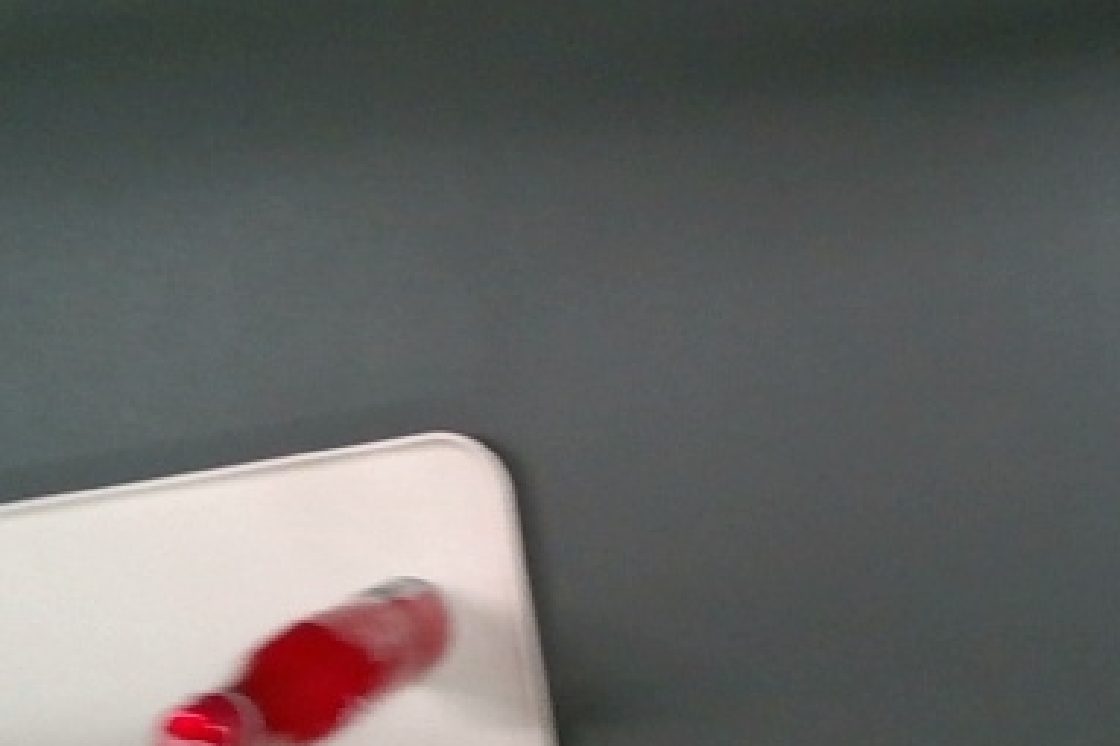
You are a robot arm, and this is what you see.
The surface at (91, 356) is 0.0 cm above the table.
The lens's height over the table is 54.0 cm.
